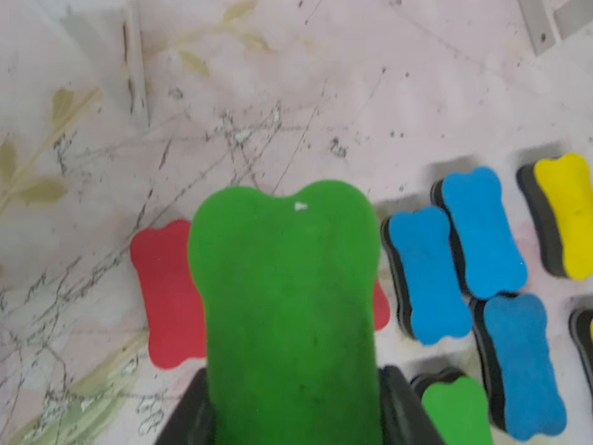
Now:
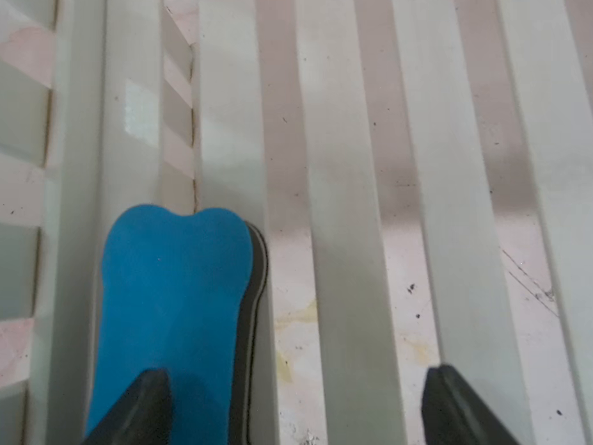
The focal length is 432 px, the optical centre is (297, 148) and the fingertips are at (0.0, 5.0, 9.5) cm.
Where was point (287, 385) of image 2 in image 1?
[206, 78]
